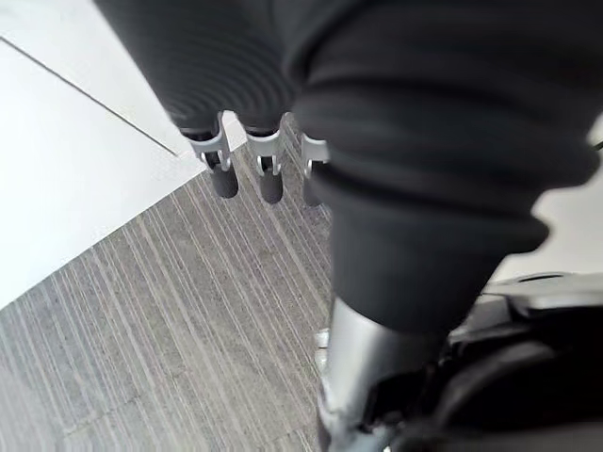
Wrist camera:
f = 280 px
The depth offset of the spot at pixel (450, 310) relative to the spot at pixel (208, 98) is -1.0 inches.
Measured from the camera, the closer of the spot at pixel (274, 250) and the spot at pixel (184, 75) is the spot at pixel (184, 75).
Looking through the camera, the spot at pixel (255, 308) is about 26.7 inches away.
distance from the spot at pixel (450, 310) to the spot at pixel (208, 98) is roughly 3.4 inches
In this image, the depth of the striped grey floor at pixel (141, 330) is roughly 28.9 inches.
